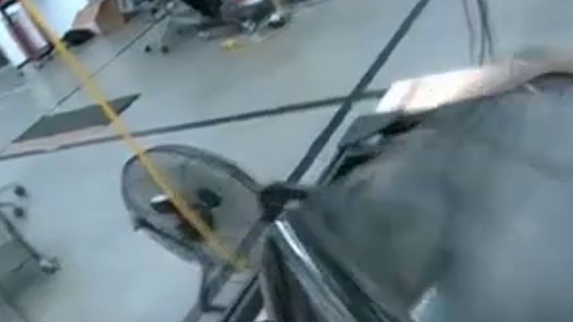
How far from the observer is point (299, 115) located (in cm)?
322.7

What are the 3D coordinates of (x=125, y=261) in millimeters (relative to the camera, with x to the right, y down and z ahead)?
(-723, 448, 2691)

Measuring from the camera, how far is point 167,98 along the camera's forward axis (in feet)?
14.493

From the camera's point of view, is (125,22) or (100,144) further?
(125,22)

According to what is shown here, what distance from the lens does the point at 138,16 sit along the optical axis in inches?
250.34

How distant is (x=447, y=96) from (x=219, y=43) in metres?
4.446

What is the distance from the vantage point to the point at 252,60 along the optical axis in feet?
14.056

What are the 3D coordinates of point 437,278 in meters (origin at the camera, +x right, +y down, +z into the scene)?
(0.020, 0.016, 0.086)

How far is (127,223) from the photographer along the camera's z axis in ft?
9.873

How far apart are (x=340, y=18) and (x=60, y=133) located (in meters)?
2.330

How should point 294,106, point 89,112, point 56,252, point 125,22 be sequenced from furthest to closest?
point 125,22
point 89,112
point 294,106
point 56,252

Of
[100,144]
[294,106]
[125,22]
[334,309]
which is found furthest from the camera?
[125,22]

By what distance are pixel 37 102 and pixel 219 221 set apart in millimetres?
4678

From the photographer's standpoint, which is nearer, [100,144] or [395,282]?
[395,282]

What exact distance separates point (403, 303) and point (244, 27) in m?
5.040

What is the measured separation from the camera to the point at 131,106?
470.7 cm

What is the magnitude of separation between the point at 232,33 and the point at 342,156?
4.524 m

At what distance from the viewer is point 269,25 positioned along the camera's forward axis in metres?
4.825

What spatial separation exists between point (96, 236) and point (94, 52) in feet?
12.581

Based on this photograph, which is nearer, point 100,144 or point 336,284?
point 336,284

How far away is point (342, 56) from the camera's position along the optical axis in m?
3.622

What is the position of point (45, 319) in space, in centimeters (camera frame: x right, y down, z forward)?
(-105.9, 68.9, 256.5)

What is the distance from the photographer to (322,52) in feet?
12.562
